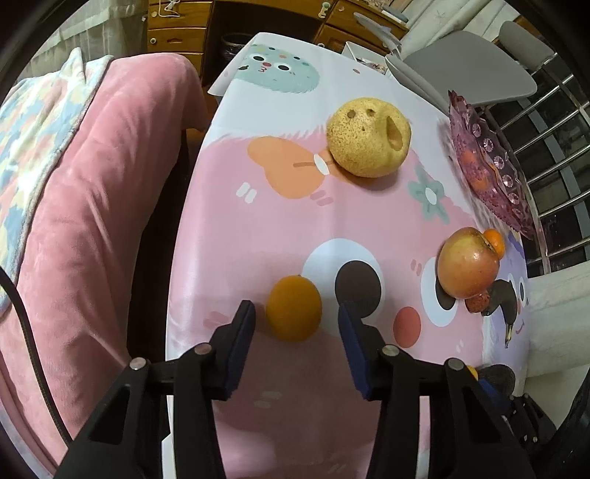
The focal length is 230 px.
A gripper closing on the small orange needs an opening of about 1.2 inches.
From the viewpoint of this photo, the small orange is 4.4 inches away.
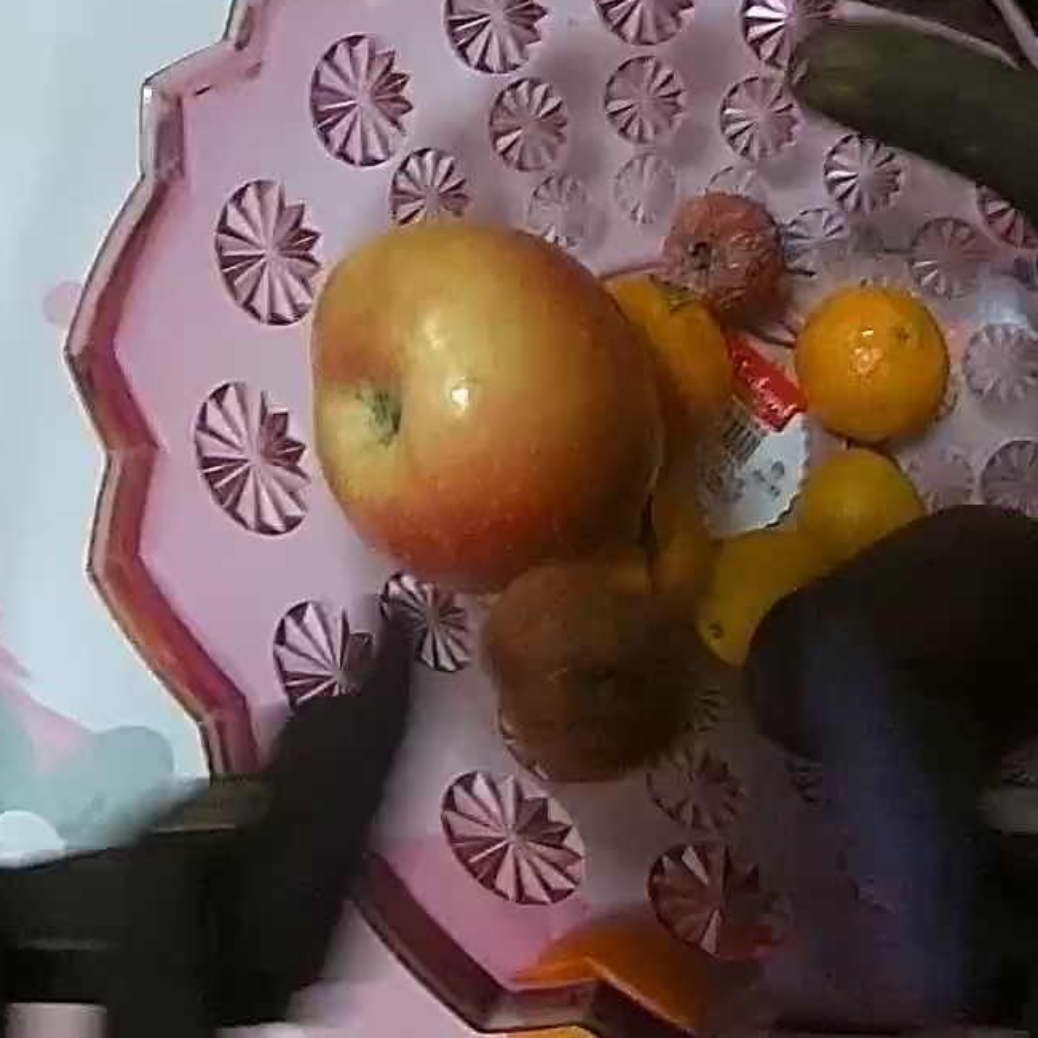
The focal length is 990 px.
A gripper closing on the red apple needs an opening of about 2.4 inches.
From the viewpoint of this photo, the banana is 7.2 inches away.
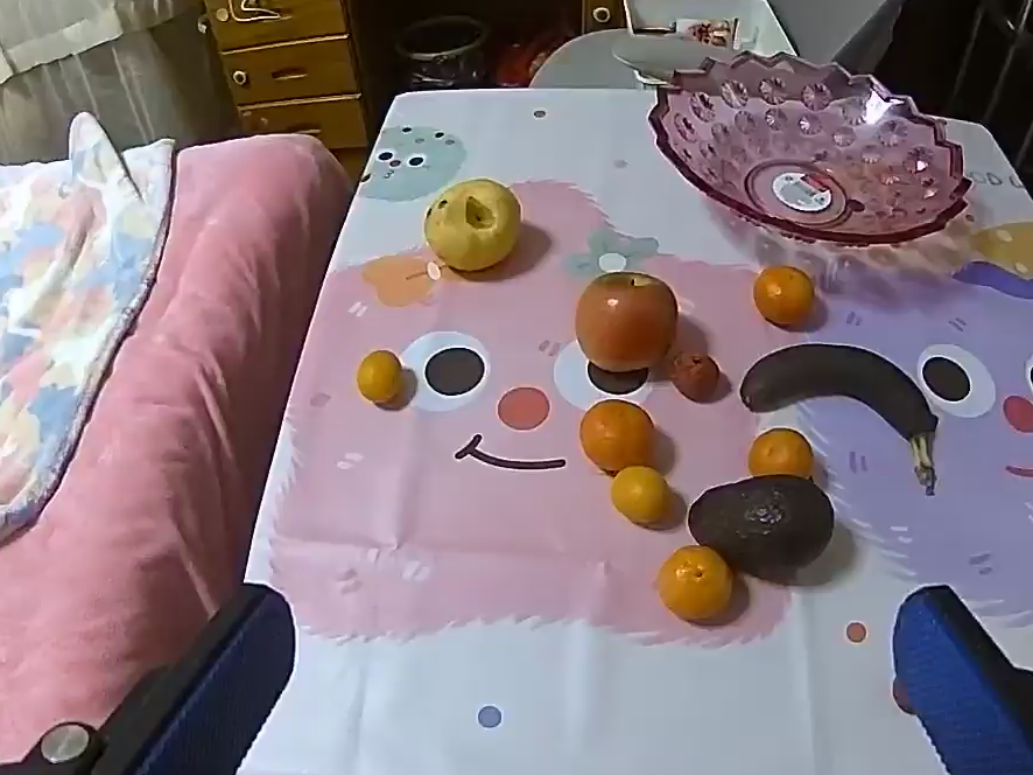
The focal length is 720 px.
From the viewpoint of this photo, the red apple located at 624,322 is 17.7 inches away.
